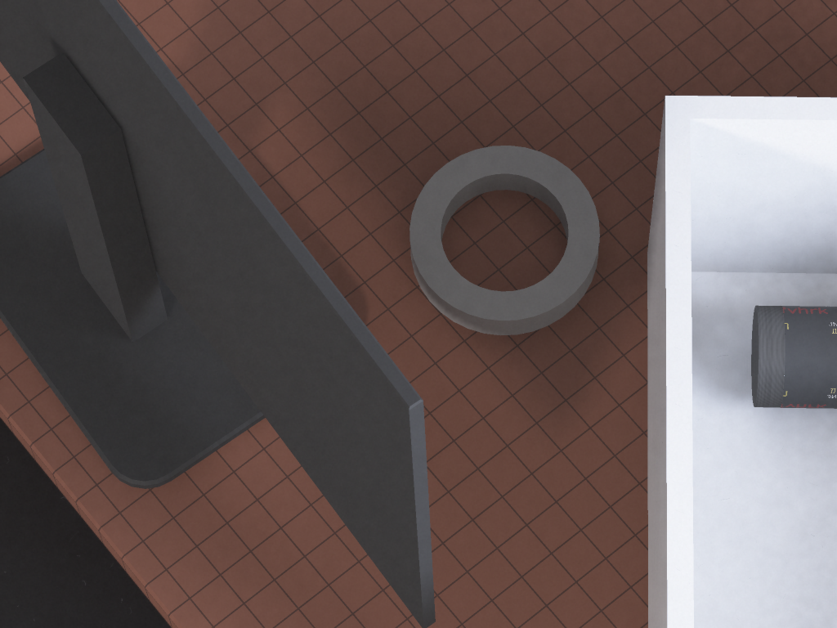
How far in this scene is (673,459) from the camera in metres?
1.73

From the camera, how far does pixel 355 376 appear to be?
1.58 meters

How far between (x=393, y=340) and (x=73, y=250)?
20.0 cm

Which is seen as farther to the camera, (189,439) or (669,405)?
(189,439)

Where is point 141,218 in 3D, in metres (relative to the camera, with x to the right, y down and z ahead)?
(-0.153, -0.053, 1.845)

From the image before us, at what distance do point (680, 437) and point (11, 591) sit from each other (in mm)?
1102

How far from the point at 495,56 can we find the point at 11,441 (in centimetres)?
84.6

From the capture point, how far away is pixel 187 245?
1.78 meters

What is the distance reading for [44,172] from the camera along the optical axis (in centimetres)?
202.4

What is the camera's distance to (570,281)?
1976mm

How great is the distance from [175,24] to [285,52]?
0.07 m

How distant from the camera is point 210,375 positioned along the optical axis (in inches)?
77.71

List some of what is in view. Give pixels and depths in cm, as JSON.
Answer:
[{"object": "monitor", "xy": [190, 292], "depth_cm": 186.4}]

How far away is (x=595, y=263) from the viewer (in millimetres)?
1991

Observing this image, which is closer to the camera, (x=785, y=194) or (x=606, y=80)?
(x=785, y=194)

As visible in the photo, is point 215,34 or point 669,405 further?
point 215,34

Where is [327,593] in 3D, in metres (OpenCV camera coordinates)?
(-0.053, 0.161, 1.934)

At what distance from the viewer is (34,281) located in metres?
2.00
